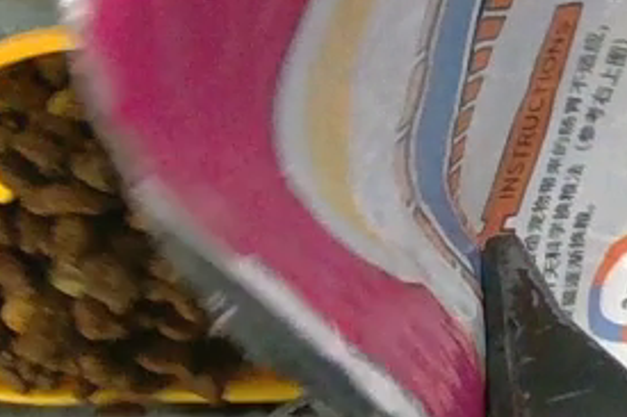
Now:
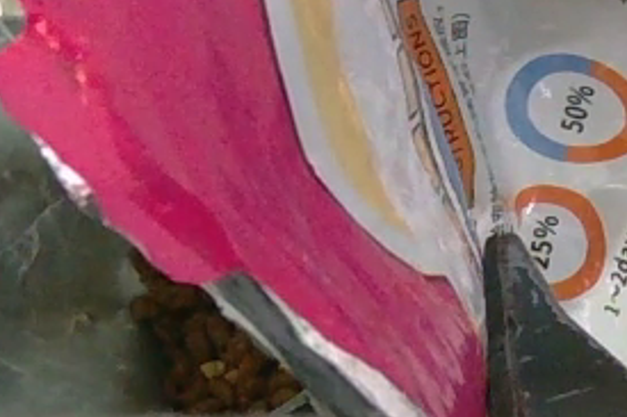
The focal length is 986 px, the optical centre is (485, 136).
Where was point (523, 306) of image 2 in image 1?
on the gripper
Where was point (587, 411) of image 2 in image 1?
on the gripper
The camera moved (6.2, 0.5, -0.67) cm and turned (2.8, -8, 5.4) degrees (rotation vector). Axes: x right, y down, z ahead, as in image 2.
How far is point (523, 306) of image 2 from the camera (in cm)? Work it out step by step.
Match in image 1: it moves with the camera, so can't triangulate
Depth ≈ 11.0 cm
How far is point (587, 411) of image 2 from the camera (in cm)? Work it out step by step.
Match in image 1: it moves with the camera, so can't triangulate
Depth ≈ 8.2 cm
